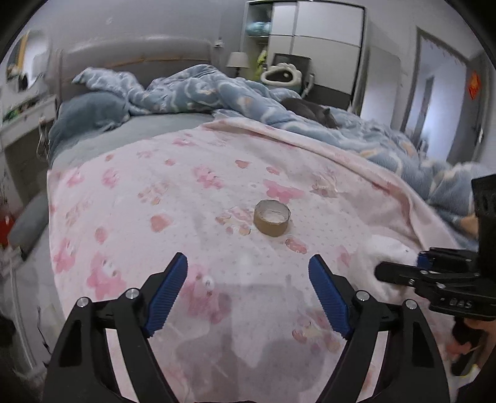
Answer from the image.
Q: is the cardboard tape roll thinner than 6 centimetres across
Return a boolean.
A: True
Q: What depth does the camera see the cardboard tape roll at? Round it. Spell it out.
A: Twenty-two centimetres.
